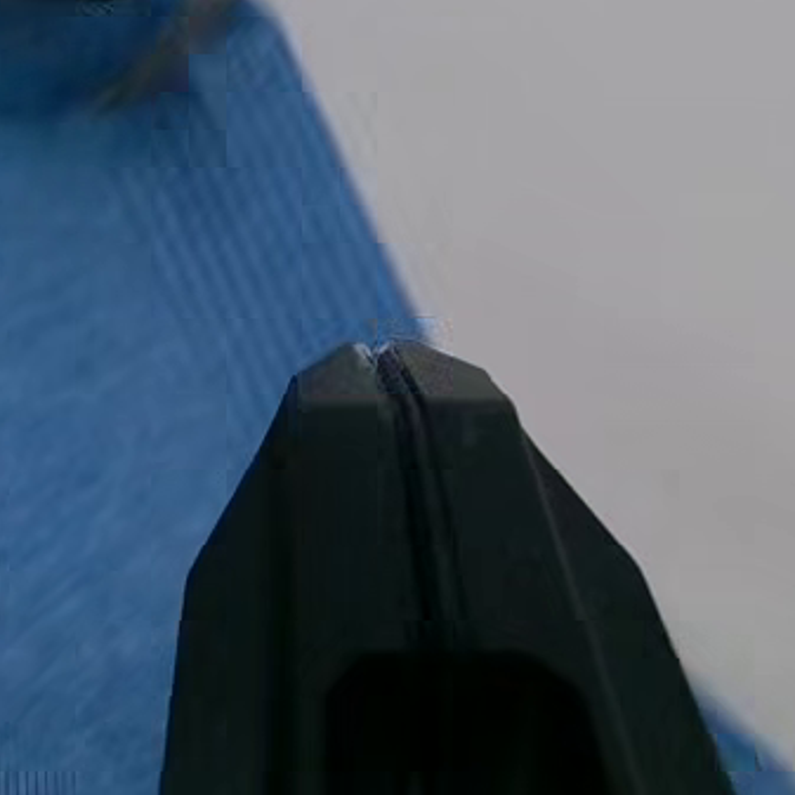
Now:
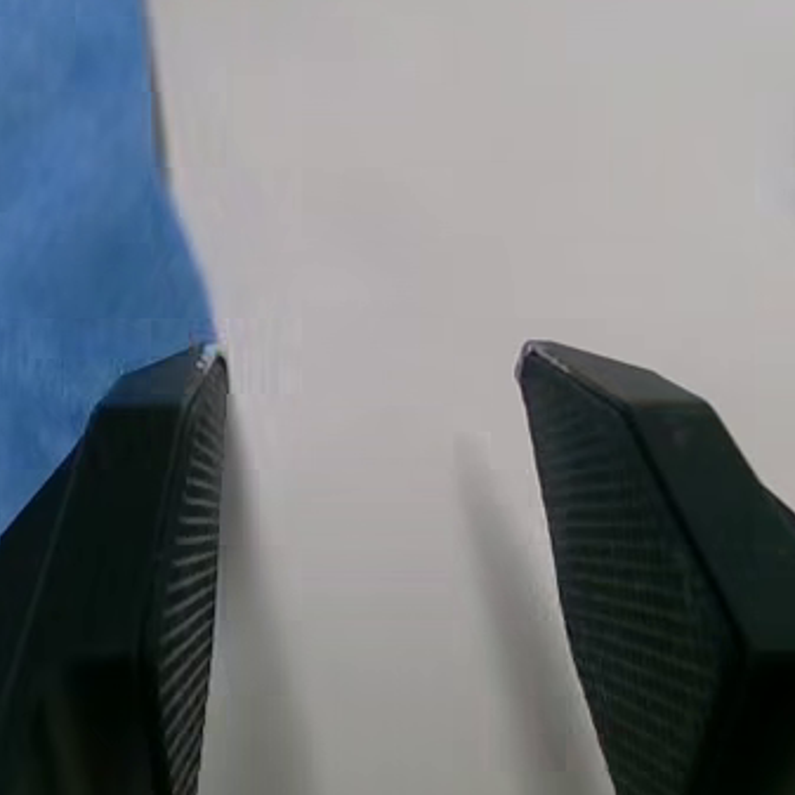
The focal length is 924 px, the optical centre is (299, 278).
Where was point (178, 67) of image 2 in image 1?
[452, 334]
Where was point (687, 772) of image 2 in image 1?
on the gripper
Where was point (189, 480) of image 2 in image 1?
on the gripper
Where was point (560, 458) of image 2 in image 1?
on the gripper
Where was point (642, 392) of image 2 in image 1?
on the gripper
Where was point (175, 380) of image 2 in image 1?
on the gripper
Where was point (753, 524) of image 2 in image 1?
on the gripper
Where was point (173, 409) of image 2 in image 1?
on the gripper
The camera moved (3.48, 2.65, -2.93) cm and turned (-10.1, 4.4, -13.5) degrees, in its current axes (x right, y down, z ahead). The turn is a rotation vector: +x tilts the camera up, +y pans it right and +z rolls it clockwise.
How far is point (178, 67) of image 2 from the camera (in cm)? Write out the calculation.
Same point in image 1: (452, 334)
Lens distortion: small
Corrected for the turn = (452, 334) rotated by (10.1, -4.4, 13.5) degrees = (383, 198)
Parallax in x = 383 − 178 = 205 px
Pixels from centre = 383 − 299 = 84 px
Depth = (focal length × move right − pixels from centre × move ahead) / parallax = (924 × 3.48 − 84 × (-2.93)) / 205 = (3215.52 − (-246.12)) / 205 = 3461.64 / 205 = 16.9 cm
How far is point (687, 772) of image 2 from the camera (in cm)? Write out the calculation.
Same point in image 1: it moves with the camera, so can't triangulate
Estimated depth ≈ 6.3 cm
